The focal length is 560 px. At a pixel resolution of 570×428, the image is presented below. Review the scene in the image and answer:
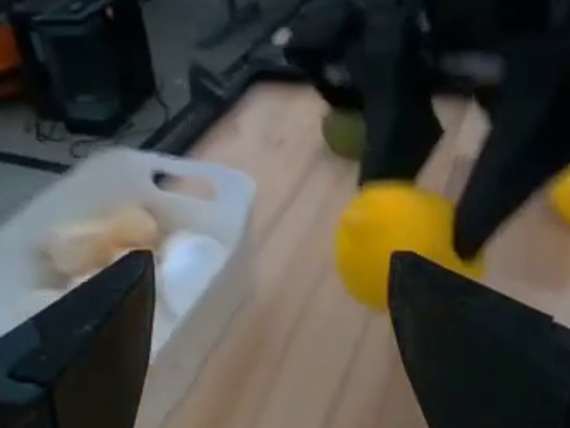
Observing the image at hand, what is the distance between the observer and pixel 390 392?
0.330 m

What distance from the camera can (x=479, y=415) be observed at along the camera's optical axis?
0.081 meters

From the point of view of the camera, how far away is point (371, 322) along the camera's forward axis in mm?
371

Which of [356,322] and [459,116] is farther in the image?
[459,116]

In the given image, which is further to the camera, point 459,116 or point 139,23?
point 139,23

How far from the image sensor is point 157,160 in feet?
1.315

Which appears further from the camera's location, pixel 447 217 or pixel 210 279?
pixel 210 279

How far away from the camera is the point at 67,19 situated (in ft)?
6.791

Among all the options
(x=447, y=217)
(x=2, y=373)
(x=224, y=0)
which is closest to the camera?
(x=2, y=373)

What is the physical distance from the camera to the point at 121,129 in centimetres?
234.9

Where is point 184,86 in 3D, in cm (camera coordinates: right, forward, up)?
(-47.8, 256.9, 60.1)

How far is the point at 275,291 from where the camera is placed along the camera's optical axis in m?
0.398

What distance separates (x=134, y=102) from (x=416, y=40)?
7.717ft

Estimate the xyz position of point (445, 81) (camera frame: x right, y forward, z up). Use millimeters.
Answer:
(68, 245, 57)

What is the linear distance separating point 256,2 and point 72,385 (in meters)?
3.701

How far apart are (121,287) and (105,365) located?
14 mm

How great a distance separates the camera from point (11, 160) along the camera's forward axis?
2.184 m

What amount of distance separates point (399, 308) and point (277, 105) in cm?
54.6

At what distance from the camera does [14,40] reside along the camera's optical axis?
232.1 cm

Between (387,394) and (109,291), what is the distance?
0.275 metres

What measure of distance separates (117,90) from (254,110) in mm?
1862

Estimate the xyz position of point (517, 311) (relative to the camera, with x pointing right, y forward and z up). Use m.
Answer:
(0.033, 0.083, -0.014)

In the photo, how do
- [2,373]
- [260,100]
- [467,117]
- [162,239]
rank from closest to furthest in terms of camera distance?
[2,373] → [162,239] → [467,117] → [260,100]
